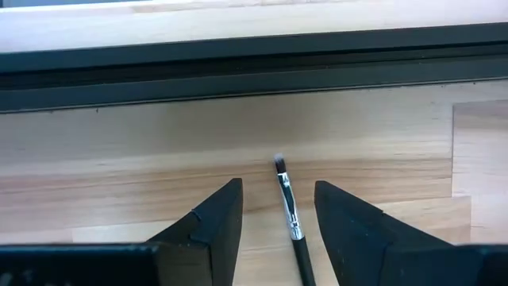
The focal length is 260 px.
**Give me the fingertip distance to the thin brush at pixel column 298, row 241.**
2.6 cm

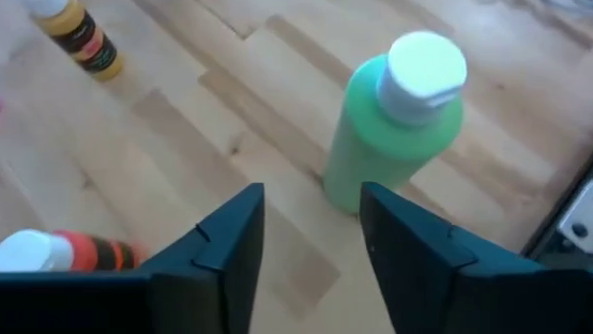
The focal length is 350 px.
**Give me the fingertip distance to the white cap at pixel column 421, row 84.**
5.2 cm

